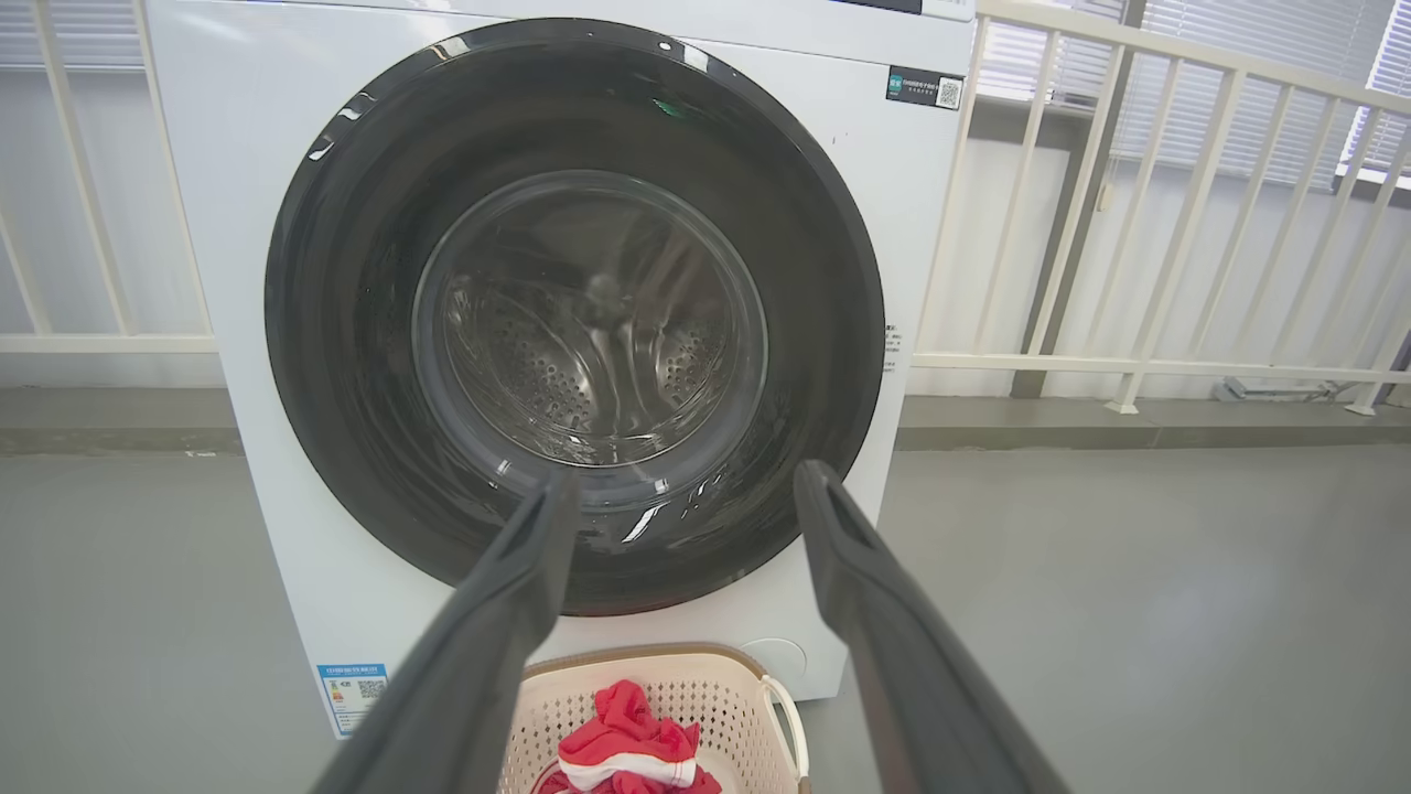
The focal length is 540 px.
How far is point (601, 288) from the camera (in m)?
0.472
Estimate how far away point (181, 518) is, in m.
0.972
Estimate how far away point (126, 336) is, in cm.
119.5
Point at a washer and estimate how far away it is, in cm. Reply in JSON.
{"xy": [566, 213], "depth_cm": 43.1}
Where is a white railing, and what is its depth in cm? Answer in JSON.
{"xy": [1275, 365], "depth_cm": 175.6}
